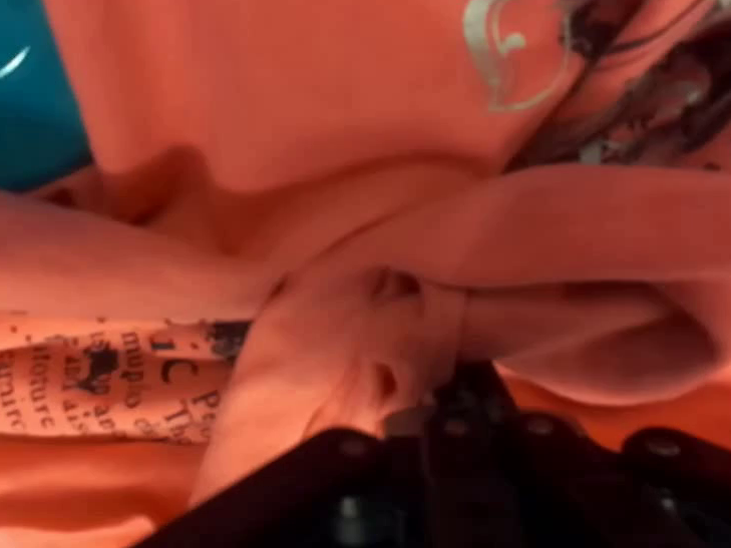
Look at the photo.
Which is the closer of the two, the spot at (79, 352) or the spot at (675, 353)?
the spot at (675, 353)
camera to the spot at (284, 466) distance pls
0.114 meters
Is the spot at (79, 185) less than 0.3 meters out from the lens? Yes or no?
yes
Depth reading at the spot at (42, 210)?
0.165 meters
what depth is the spot at (498, 191) at
0.152 meters
Distance of the spot at (335, 412) from the lens?
0.169 meters
Roughly how far is the spot at (42, 210) from the spot at (498, 191) in the actual scene?
0.102 meters
